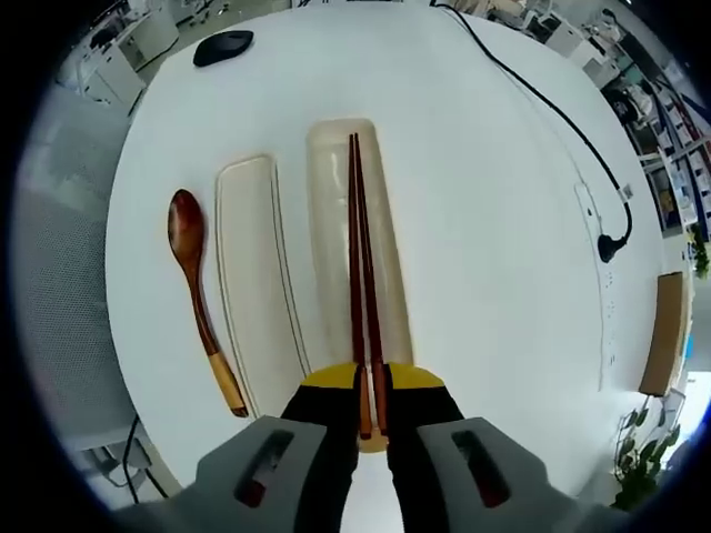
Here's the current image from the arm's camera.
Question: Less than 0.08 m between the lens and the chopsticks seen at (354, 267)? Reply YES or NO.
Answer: NO

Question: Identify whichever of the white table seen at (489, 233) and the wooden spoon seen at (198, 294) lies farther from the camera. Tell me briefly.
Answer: The white table.

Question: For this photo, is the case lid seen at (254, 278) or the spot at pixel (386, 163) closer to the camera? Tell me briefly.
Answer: Pretty sure it's the case lid seen at (254, 278).

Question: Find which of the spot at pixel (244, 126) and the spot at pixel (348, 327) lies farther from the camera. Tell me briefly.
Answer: the spot at pixel (244, 126)

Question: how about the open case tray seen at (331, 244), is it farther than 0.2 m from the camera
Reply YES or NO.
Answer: NO

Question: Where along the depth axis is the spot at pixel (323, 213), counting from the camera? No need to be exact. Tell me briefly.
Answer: Roughly 0.16 m.

